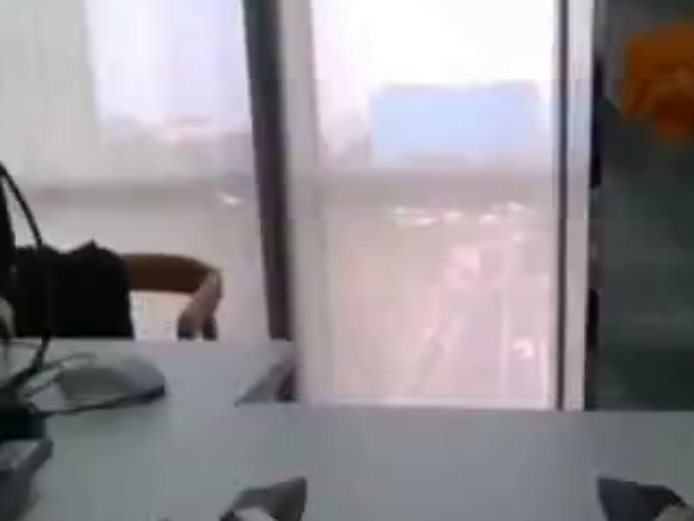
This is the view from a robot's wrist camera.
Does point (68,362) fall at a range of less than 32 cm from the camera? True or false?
false
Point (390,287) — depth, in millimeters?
1769 mm.
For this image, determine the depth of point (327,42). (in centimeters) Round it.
It's about 172 cm away.
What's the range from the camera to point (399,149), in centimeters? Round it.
Roughly 171 cm.
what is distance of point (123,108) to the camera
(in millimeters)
1880 mm or so.
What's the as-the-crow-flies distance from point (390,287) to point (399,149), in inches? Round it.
Estimated: 13 in.
